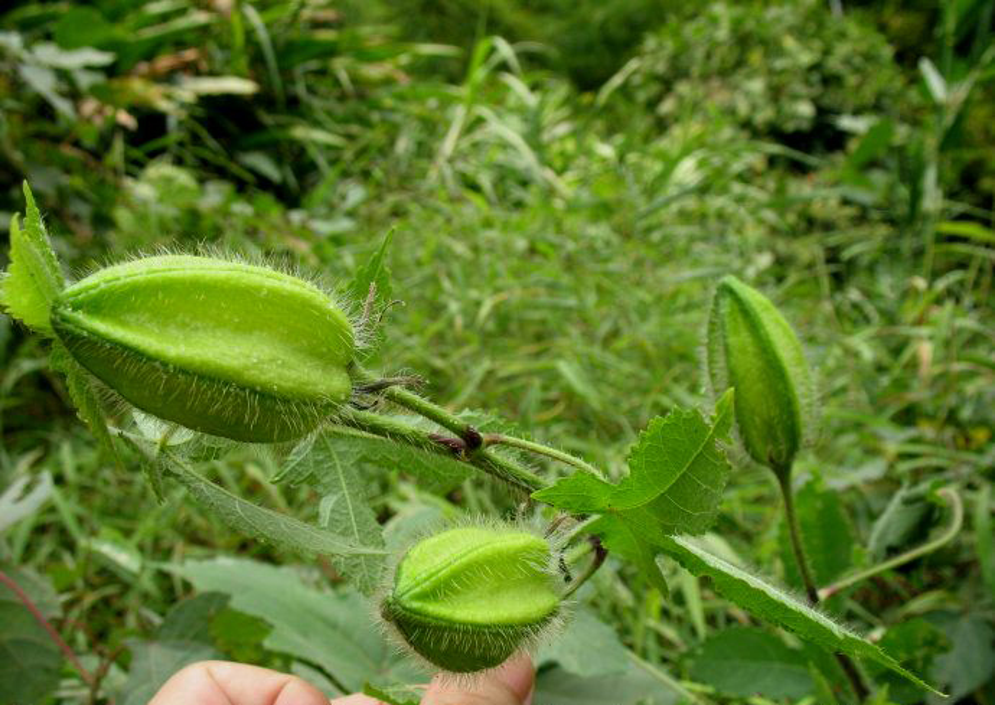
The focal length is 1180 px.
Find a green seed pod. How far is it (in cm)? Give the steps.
Position in the image: (212, 345)
Endpoints: (51, 310), (348, 374)
Size in the image = sqrt((348 - 51)^2 + (374 - 310)^2) = 304 px
Physical size: about 5.3 cm
Distance from the camera = focal length * physical size / size in the image = 1180 * 5.3 / 304 = 20.6 cm
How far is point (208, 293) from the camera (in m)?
0.21
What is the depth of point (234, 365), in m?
0.21
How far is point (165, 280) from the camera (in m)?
0.21
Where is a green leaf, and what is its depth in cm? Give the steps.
Position in the image: (779, 606)
Endpoints: (661, 542), (938, 692)
Size in the image = sqrt((938 - 661)^2 + (692 - 542)^2) = 315 px
Physical size: about 5.4 cm
Distance from the camera = focal length * physical size / size in the image = 1180 * 5.4 / 315 = 20.2 cm
